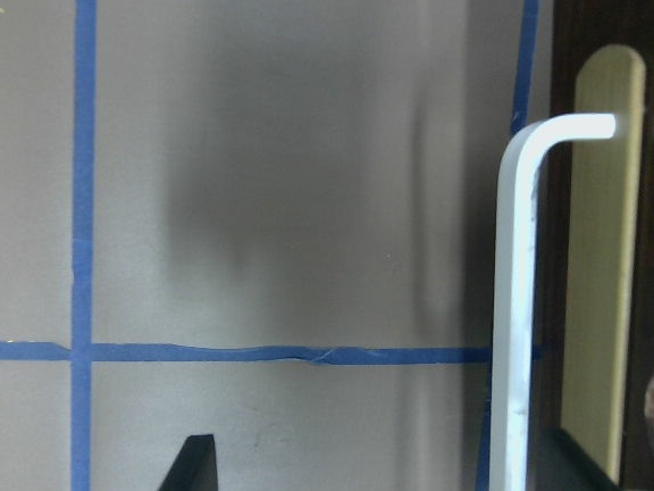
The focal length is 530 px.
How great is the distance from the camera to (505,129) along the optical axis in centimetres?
32.7

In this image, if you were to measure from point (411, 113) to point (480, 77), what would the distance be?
0.05 m

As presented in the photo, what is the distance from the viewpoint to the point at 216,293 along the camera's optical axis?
31.4 cm

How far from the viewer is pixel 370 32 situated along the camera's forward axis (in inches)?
12.34

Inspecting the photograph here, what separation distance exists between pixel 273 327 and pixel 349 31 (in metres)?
0.18

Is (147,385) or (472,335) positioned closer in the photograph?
(147,385)

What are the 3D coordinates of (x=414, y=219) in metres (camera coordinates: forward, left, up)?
(0.330, -0.055, 0.016)

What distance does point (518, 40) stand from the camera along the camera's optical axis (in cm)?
32.0

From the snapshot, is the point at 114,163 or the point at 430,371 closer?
the point at 114,163

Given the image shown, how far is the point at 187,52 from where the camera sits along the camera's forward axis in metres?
0.30

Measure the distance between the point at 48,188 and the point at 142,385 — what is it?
0.401 ft

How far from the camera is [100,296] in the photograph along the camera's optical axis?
302 mm

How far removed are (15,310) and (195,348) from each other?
0.10m

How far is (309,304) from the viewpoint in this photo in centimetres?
32.6

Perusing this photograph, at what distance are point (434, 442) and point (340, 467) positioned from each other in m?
0.06

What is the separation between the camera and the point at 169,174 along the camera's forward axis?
0.31 m

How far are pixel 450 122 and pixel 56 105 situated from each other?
22.8 cm

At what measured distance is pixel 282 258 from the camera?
32.2cm

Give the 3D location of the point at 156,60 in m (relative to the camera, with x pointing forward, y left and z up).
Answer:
(0.302, 0.098, 0.105)

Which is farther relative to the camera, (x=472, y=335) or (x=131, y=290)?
(x=472, y=335)

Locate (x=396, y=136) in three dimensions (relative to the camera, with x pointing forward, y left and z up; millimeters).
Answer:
(323, -43, 67)
